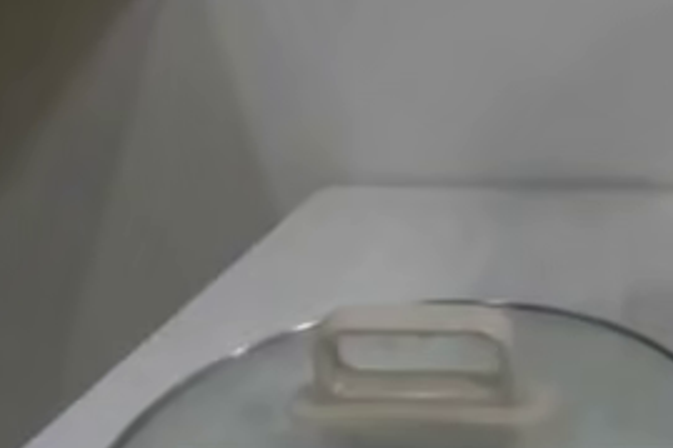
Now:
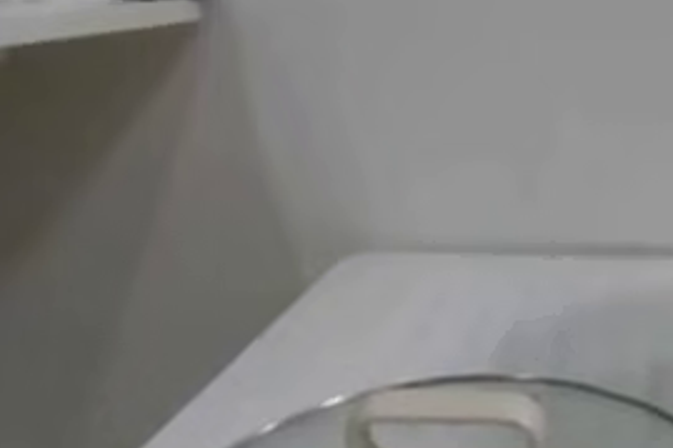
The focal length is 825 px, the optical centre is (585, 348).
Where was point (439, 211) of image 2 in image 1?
[413, 141]
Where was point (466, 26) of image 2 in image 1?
out of view
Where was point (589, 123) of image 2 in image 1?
[566, 49]
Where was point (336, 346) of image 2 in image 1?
[308, 274]
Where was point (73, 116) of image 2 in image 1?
[31, 40]
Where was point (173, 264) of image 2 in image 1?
[141, 196]
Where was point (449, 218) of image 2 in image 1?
[423, 149]
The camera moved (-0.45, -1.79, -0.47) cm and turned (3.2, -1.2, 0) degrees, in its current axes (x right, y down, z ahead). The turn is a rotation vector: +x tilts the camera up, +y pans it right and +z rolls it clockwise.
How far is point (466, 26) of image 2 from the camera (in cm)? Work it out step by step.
In image 1: out of view, so can't triangulate
Estimated depth: about 64.5 cm
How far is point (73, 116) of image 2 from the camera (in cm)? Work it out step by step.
In image 1: (31, 40)
Lens distortion: too large to triangulate
Estimated depth: about 69.7 cm
